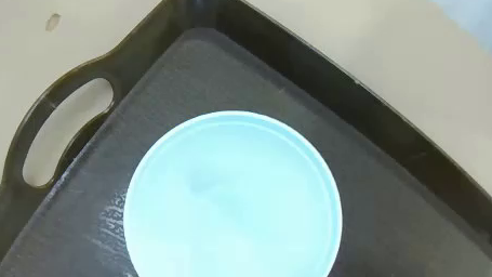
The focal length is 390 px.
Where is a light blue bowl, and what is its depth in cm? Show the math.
Pixel: (231, 219)
Edges: (124, 220), (341, 220)
Apparent span = 341 - 124 = 217 px
Physical span: about 11.1 cm
Depth = focal length * physical span / apparent span = 390 * 11.1 / 217 = 19.9 cm
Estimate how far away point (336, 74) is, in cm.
25.3
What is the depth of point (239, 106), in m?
0.26
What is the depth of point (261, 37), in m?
0.26
